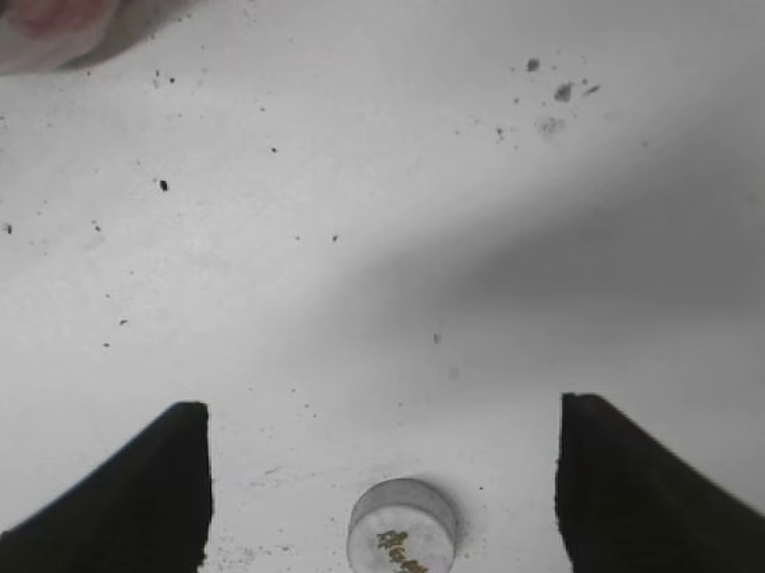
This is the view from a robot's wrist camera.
The lateral shift required before the jaws line up with the small round silvery-white ribbed cap at [399, 537] is 4 mm right.
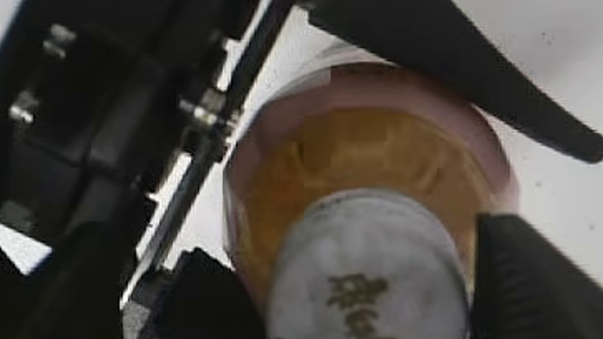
The lateral shift required before the jaws line up with the cap at [366, 303] is 9 mm right.
